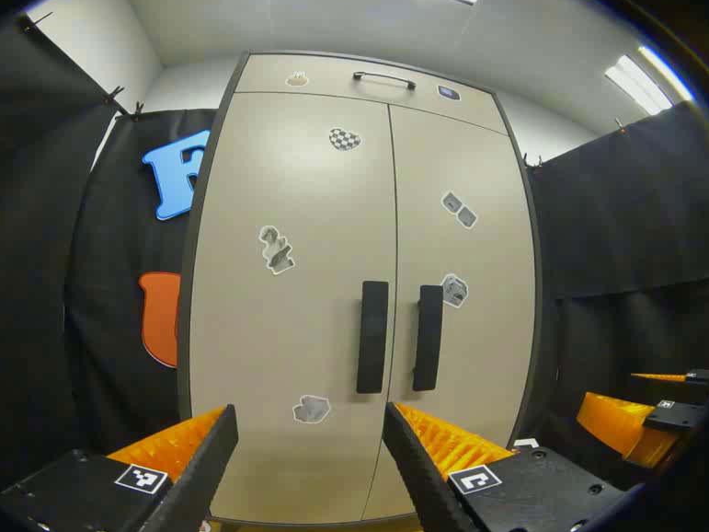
What's the depth of the small bar handle at 359,76 in this frame?

Around 16.1 inches

Is the point at 463,109 in front of the point at 148,358, as seen from the camera?

Yes

Looking at this photo, what's the depth of the point at 428,163?

Around 15.6 inches

Guess how far the point at 105,225 is from the lens.

Around 24.0 inches

Camera-to-point at 482,110 range?

Around 18.2 inches

Please estimate how far the point at 463,109 lies from the small bar handle at 359,76.

Around 7.9 inches

